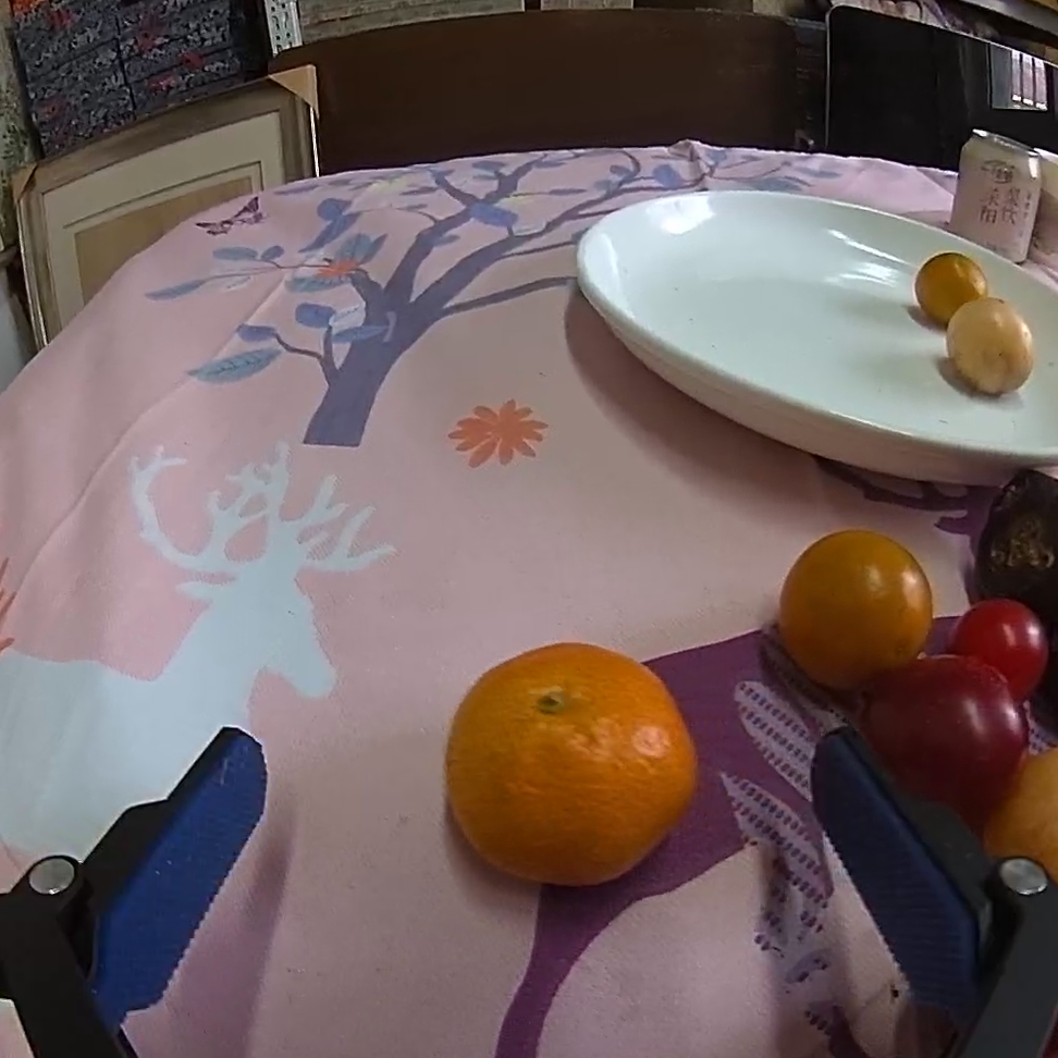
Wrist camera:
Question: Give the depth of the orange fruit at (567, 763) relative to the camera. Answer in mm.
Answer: 109 mm.

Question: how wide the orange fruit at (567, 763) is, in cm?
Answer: 4.5 cm.

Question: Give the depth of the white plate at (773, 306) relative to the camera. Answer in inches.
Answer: 11.0 in.

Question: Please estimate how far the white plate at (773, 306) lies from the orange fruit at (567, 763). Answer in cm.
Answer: 24.9 cm.

